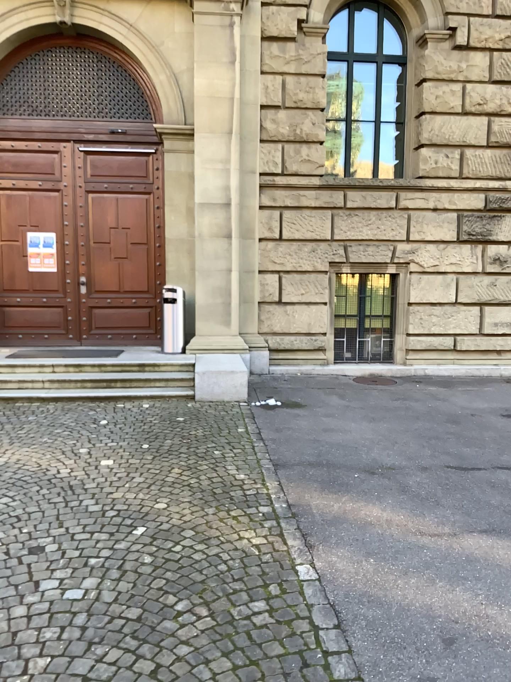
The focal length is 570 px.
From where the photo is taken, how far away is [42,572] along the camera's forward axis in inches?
124

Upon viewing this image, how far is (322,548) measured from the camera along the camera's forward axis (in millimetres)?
3426

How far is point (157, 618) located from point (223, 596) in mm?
361

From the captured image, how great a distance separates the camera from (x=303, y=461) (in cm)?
498

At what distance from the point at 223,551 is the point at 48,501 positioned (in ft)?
4.80

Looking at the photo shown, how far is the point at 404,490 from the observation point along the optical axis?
4359 mm

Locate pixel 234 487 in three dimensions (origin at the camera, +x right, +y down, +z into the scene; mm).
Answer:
(-157, 1193, 4391)

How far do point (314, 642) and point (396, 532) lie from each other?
125cm

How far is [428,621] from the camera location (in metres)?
2.74

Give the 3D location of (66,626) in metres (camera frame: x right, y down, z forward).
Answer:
(-0.89, 1.39, 2.70)

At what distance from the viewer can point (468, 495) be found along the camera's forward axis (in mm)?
4246

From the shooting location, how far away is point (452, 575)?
3137 millimetres

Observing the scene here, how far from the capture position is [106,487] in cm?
432

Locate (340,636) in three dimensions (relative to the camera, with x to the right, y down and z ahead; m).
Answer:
(0.40, 1.40, 2.62)

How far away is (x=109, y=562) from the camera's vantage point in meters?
3.26
